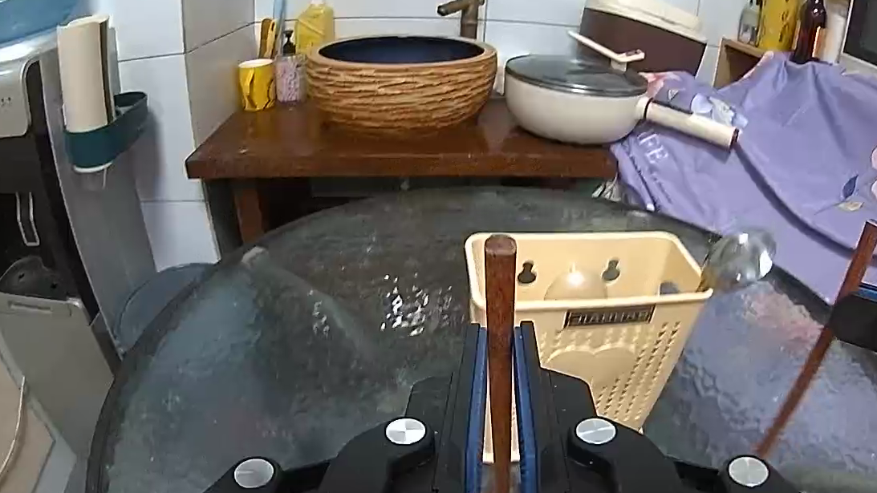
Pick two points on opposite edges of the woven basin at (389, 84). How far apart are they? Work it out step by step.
Physical size ≈ 34.6 cm
Opposite edges: (307, 83), (493, 83)
Apparent size = 493 − 307 = 186 px
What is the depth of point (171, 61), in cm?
72.0
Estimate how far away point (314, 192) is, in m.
1.071
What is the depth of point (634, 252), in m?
0.331
